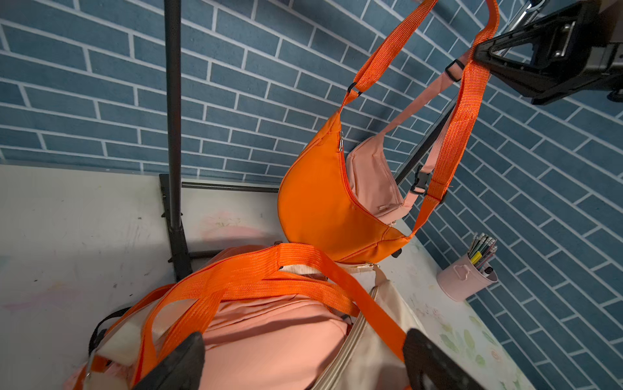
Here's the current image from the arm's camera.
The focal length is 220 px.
Q: Which way must you shift to be aligned with the strap seen at (373, 69): left or right?
A: right
Q: How far is the strap seen at (373, 69) from where the picture was taken in centimetres?
A: 29.7
